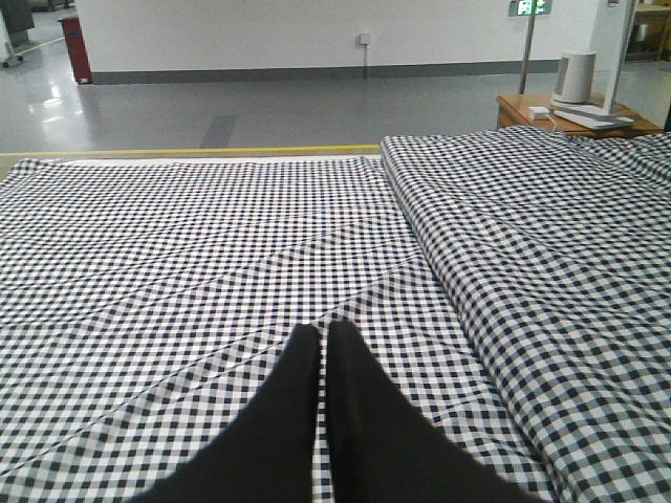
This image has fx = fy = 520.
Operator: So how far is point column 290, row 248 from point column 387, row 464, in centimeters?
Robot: About 98.8 cm, straight-line.
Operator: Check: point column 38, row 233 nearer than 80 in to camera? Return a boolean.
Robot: True
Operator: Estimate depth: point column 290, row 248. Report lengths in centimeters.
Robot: 105.0 cm from the camera.
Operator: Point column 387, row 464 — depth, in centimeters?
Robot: Depth: 6.5 cm.
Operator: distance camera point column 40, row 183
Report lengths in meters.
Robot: About 1.391 m from the camera.
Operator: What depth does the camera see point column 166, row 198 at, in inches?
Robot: 51.0 in or so.
